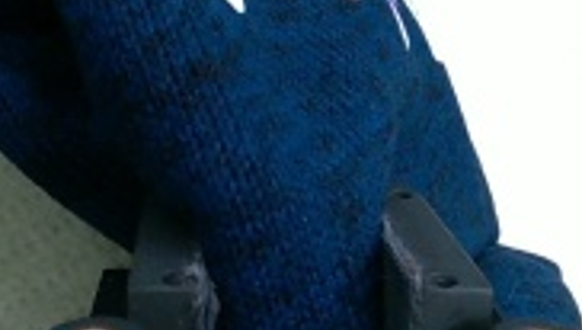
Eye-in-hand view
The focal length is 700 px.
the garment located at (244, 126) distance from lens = 86 mm
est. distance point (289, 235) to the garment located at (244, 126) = 15 mm
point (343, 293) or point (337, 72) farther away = point (337, 72)
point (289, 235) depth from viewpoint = 86 mm
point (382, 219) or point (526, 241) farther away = point (526, 241)
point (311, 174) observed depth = 90 mm
